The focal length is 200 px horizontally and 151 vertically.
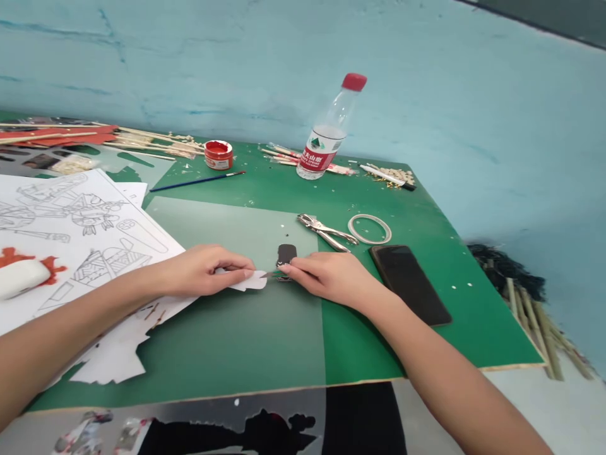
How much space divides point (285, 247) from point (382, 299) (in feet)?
0.530

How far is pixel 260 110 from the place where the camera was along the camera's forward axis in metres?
0.447

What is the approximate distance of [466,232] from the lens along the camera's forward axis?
136.3 centimetres

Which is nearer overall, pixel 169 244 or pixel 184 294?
pixel 184 294

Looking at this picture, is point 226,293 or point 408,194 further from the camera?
point 408,194

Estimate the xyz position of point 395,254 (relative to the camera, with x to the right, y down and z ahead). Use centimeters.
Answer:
(15.9, 6.2, 37.0)

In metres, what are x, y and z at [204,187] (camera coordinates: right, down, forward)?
(-0.190, -0.102, 0.361)

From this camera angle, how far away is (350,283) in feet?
0.841

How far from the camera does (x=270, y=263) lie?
312mm

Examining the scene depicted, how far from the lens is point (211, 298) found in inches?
10.23

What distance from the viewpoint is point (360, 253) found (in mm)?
372

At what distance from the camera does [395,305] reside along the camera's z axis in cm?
26.5

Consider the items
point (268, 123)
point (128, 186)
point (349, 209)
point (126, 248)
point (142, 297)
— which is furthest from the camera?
point (268, 123)

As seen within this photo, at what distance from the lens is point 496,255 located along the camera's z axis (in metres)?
1.517

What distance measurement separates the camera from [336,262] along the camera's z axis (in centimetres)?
26.4

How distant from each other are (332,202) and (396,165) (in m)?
0.359

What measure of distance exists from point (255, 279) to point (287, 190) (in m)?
0.250

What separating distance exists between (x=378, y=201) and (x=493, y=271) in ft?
4.930

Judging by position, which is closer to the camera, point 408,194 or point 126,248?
point 126,248

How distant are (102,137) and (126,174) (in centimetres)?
12.7

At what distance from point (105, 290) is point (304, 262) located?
0.707 ft

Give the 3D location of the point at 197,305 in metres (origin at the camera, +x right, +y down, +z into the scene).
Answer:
(-0.139, 0.136, 0.247)

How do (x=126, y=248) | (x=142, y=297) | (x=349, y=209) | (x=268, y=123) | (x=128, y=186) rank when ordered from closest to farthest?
(x=142, y=297), (x=126, y=248), (x=128, y=186), (x=349, y=209), (x=268, y=123)
